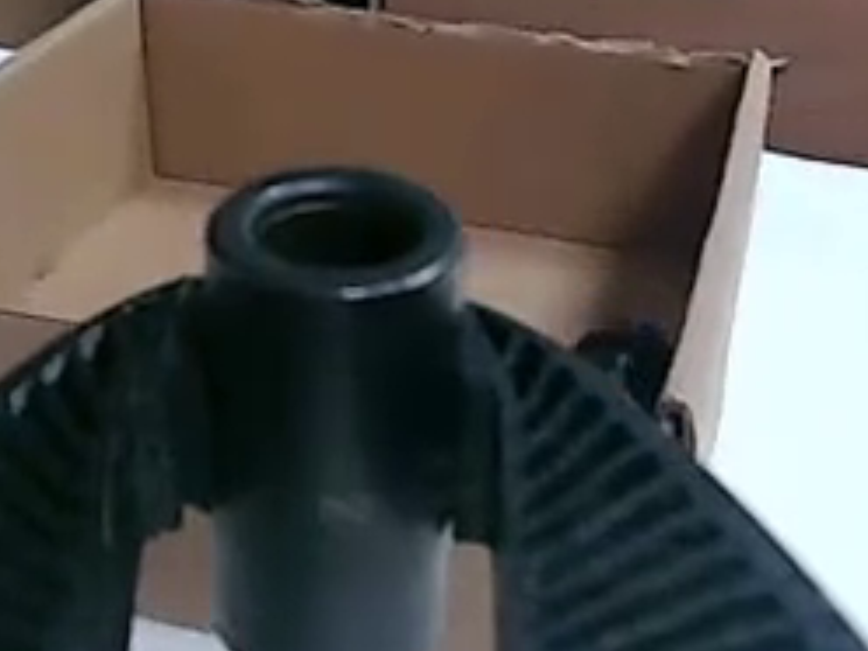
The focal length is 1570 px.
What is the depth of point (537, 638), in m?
0.090
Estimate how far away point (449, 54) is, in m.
0.367
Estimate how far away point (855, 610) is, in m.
0.258
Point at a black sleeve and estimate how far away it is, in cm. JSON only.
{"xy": [334, 502], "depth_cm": 11.7}
